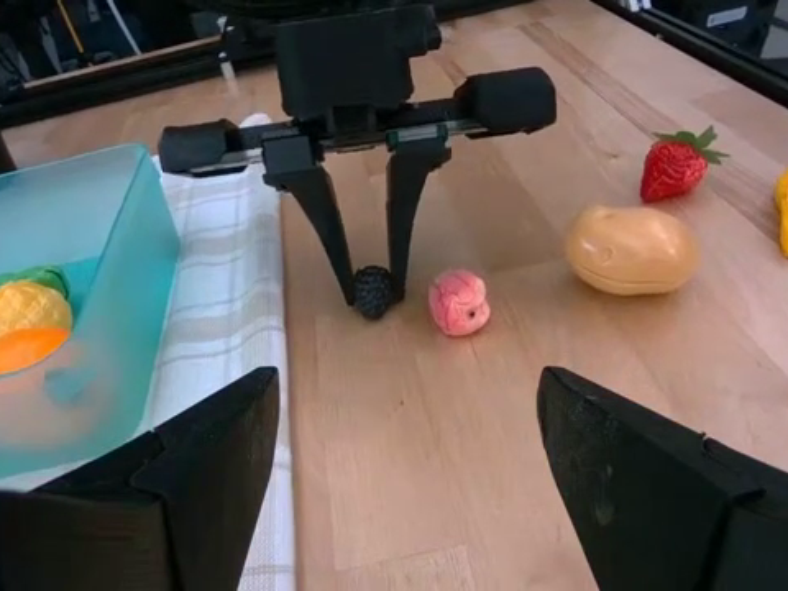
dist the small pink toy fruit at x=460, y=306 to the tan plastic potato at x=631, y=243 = 7.9cm
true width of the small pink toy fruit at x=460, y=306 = 2.6cm
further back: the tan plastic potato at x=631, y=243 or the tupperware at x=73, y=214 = the tupperware
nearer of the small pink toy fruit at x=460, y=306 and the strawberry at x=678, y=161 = the small pink toy fruit
